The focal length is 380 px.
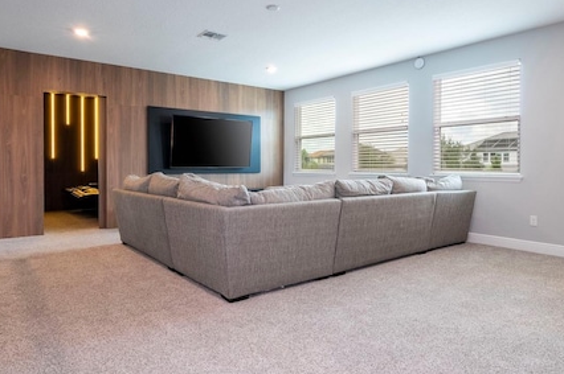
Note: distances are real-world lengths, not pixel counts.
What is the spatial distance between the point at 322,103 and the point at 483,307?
499 centimetres

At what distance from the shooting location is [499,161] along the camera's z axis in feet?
14.9

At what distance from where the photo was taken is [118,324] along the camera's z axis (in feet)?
7.54

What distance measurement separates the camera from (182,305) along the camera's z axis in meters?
2.61

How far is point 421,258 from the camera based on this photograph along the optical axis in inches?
154

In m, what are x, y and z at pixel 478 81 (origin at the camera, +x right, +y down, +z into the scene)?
(2.43, -1.32, 4.68)

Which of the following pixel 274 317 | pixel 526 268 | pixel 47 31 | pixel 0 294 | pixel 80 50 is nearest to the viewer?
pixel 274 317

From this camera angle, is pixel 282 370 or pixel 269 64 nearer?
pixel 282 370

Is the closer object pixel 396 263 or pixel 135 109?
pixel 396 263

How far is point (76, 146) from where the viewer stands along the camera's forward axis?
8278 millimetres

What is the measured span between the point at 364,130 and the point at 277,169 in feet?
7.18

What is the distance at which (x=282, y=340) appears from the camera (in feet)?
6.88

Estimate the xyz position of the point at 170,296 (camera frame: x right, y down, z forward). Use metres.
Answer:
(-0.80, 0.78, 2.78)

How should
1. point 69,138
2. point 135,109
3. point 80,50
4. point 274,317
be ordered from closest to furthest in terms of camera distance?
point 274,317 < point 80,50 < point 135,109 < point 69,138

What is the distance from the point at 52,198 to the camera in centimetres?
804

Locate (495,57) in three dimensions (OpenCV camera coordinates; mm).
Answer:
(2535, -1544, 4466)

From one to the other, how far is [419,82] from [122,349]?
15.9 ft

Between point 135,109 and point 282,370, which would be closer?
point 282,370

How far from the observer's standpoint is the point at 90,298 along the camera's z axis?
108 inches

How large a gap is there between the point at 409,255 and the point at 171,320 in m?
2.58

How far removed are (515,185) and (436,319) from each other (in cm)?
276

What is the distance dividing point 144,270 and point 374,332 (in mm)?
2148

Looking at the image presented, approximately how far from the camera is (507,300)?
2717mm
